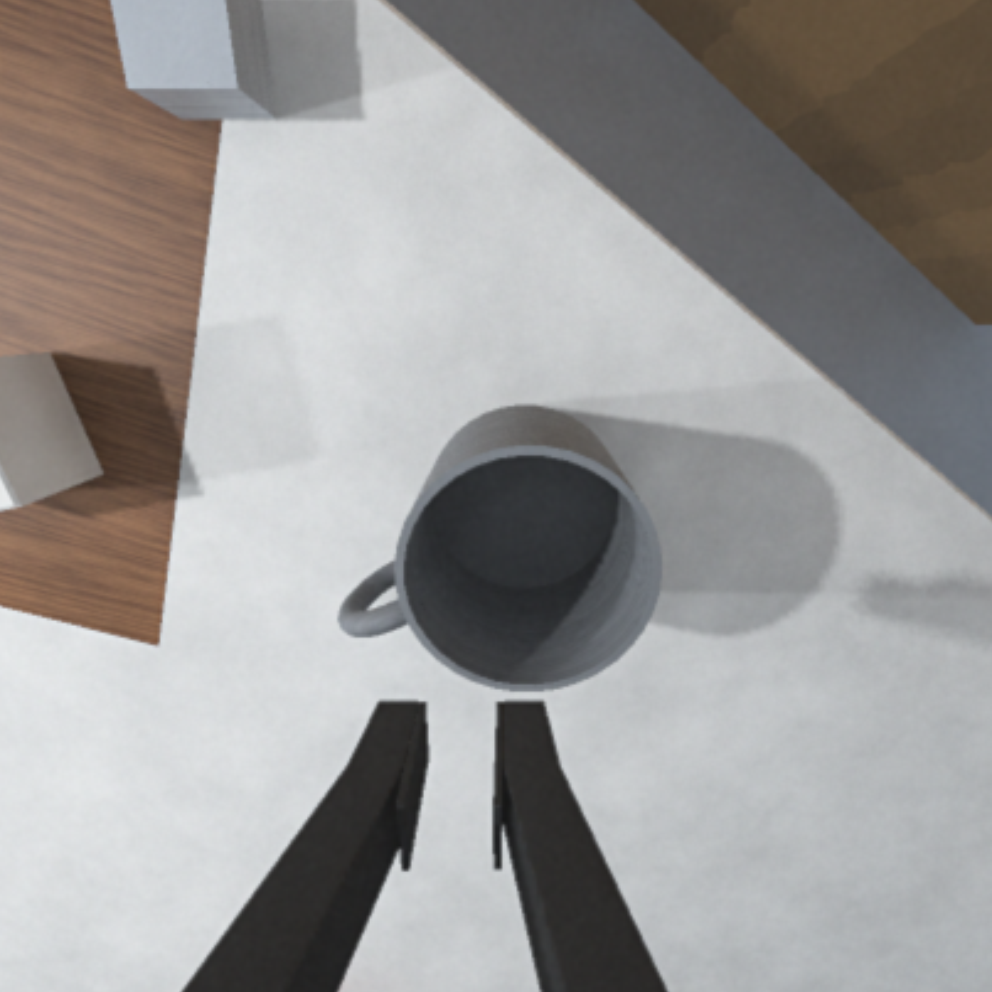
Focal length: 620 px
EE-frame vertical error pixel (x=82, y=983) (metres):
down by 0.32
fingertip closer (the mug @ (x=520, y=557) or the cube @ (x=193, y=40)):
mug
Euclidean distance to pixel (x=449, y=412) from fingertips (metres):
0.17
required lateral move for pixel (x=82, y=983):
left
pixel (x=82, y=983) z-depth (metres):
0.40
